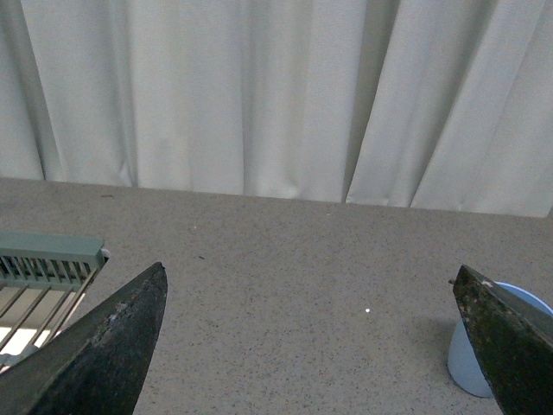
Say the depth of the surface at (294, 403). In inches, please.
Approx. 13.5 in.
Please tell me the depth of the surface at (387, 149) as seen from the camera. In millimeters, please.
Approx. 599 mm.
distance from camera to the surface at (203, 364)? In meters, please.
Approx. 0.372 m.
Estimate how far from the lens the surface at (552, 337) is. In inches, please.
Approx. 2.7 in.
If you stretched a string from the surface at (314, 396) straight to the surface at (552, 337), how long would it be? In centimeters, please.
Approx. 32.6 cm.
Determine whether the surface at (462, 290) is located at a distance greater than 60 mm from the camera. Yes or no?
Yes.
